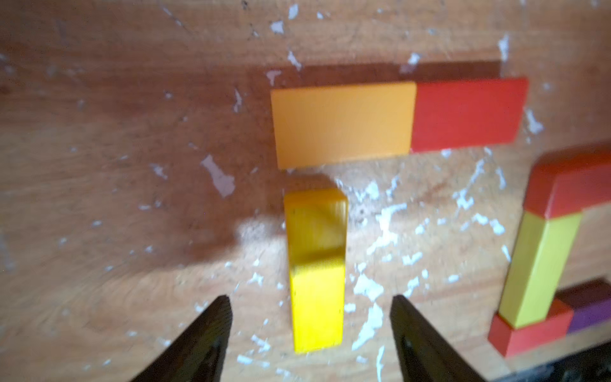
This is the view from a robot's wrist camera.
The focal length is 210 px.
Is the spot at x=417, y=112 in excess of 5.6 centimetres from the lens? (Y/N) Y
For this image, determine the depth of the orange block near x=343, y=123. [centimetres] Digits only. 8.8
Which object, the spot at x=467, y=312 or the red block near x=466, y=114, has more distance to the camera? spot at x=467, y=312
What's the distance to the short yellow block near x=315, y=271 from the camera position, in centimetres? Digits only. 10.8
The spot at x=93, y=306 — depth, in centimetres? Digits only. 10.5
